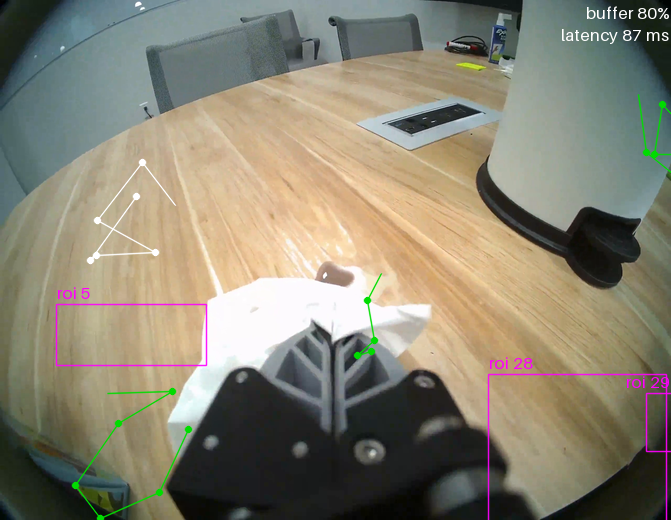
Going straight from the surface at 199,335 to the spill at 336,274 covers 4 in.
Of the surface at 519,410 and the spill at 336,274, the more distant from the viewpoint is the spill at 336,274.
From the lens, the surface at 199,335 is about 7 in away.
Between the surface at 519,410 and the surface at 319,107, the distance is 20 in.
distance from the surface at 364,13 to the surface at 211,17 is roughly 48 in
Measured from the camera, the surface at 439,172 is 11 in away.
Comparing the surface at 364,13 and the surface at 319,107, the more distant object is the surface at 364,13.
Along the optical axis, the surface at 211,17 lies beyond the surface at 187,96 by 32 in.
